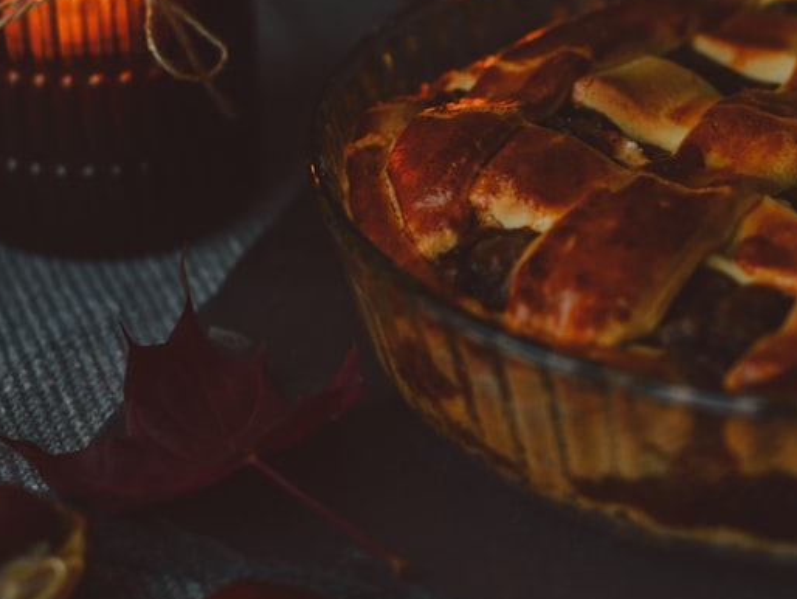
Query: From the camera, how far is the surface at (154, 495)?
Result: Around 47.4 centimeters
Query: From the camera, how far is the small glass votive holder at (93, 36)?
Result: Around 54.8 centimeters
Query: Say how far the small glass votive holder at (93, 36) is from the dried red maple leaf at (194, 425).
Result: Around 10.7 centimeters
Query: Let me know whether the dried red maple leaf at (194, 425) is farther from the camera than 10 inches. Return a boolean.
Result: True
